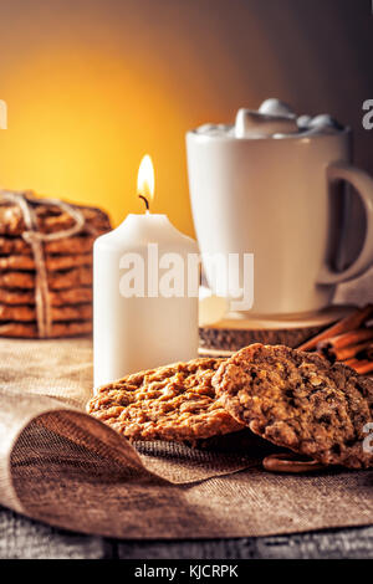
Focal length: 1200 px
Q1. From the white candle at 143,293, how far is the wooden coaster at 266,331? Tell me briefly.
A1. 10.4cm or so.

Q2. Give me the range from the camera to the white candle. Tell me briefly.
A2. Looks like 56.7cm.

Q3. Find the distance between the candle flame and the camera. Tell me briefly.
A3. Its depth is about 58.5cm.

